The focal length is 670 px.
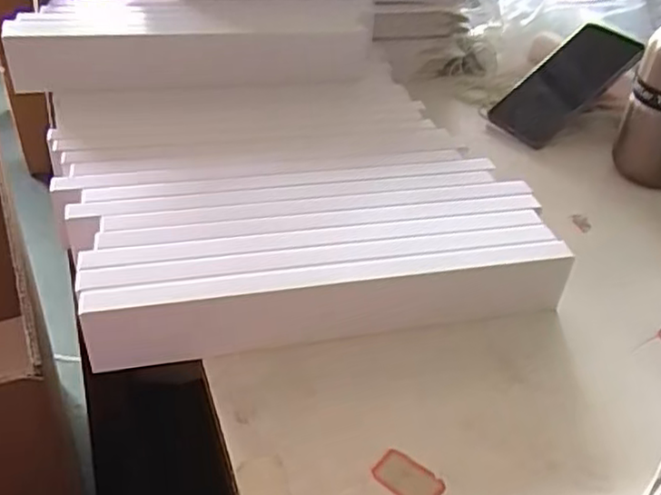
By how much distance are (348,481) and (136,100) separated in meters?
0.40

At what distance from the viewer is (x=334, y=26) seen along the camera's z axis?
620mm

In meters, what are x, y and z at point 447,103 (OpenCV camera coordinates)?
(0.129, -0.158, 0.734)

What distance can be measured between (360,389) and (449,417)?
0.184 ft

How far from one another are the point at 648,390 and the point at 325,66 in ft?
1.28

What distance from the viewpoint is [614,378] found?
42.3cm

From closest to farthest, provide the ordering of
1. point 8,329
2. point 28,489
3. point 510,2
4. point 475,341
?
1. point 475,341
2. point 28,489
3. point 510,2
4. point 8,329

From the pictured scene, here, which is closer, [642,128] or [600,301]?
[600,301]

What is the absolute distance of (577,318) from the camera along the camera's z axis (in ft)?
1.54

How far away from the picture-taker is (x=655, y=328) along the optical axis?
0.46 meters

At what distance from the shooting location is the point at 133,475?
1.00 m

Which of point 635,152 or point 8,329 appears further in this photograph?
point 8,329

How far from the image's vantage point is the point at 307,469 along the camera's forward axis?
36.9 centimetres

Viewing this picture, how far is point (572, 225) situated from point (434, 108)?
231 mm

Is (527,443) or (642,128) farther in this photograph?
(642,128)

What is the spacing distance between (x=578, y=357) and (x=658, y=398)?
5.3 centimetres

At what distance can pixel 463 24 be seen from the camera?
0.73 meters

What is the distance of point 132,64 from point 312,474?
1.306 ft

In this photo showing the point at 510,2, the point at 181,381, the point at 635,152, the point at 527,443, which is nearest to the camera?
the point at 527,443

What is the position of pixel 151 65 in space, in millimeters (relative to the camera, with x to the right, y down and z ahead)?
(-157, -159, 592)

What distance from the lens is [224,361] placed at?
425mm

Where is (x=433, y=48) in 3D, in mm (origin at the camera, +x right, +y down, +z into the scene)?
(114, -221, 737)

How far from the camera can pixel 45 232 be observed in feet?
4.53
